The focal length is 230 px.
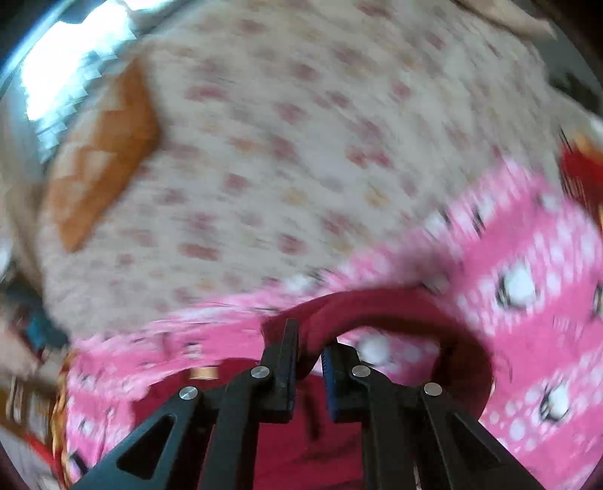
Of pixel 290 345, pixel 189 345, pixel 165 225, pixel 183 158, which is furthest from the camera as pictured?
pixel 189 345

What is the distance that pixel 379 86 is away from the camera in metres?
0.226

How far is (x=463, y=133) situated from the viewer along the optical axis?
0.218 meters

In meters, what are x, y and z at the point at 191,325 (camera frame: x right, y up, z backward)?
(-0.173, -0.091, -0.324)

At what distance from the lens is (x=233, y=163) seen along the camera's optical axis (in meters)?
0.271

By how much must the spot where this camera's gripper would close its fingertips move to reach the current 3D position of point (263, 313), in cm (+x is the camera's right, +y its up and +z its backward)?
(-5.2, -2.3, -16.4)

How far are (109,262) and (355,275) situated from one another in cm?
45.7

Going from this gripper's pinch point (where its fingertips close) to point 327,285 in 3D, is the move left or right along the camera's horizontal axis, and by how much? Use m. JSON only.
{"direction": "right", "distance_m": 0.029}

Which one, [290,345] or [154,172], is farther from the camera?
[154,172]

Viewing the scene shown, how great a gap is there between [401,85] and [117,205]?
48.7 cm

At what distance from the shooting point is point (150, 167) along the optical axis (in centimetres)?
27.2

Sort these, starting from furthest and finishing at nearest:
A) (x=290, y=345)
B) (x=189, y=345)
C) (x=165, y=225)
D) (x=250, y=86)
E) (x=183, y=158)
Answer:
(x=189, y=345) > (x=165, y=225) > (x=183, y=158) > (x=250, y=86) > (x=290, y=345)

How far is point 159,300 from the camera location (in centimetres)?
35.8

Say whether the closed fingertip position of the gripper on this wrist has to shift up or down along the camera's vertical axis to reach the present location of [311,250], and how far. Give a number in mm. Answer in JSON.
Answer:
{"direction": "up", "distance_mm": 57}

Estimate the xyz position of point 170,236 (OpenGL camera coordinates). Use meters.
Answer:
(-0.204, 0.048, -0.316)

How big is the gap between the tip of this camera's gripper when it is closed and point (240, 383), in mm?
64

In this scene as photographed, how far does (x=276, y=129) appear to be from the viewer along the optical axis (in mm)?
253

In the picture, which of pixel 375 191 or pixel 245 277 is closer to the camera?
pixel 375 191

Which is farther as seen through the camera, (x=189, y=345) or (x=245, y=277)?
(x=189, y=345)

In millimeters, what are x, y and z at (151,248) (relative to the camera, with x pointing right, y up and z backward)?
(-252, 31, -328)

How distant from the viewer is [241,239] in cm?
30.7

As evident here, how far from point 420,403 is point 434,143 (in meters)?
0.301

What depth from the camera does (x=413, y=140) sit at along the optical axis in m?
0.244

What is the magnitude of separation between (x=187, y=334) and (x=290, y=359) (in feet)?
1.018

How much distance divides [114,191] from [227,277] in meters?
0.257

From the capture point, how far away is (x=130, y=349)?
39.0 centimetres

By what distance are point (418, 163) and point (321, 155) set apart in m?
0.124
